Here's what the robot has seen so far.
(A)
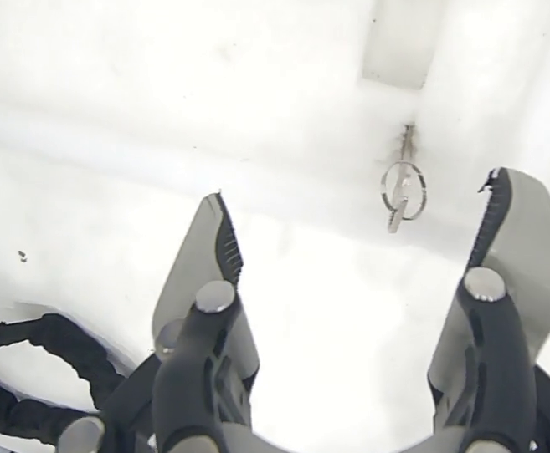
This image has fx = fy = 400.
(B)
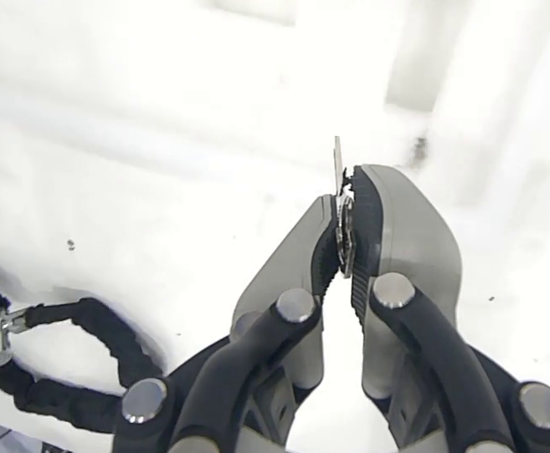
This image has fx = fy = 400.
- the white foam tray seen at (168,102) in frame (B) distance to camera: 21.1 centimeters
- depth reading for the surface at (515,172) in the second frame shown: 17.9 centimeters
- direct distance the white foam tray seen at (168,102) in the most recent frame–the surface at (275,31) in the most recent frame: 6.6 centimeters
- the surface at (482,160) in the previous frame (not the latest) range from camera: 13.1 centimeters
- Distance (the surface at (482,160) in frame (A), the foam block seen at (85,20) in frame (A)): 15.5 centimeters
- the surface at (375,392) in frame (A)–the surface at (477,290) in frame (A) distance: 20.9 centimeters
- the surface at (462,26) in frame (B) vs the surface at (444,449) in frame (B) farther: the surface at (462,26) in frame (B)
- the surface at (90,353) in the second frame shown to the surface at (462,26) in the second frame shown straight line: 38.9 centimeters
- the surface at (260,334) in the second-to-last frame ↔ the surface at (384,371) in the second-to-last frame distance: 8.2 centimeters
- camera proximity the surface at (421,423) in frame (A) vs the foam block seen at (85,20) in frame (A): the foam block seen at (85,20) in frame (A)
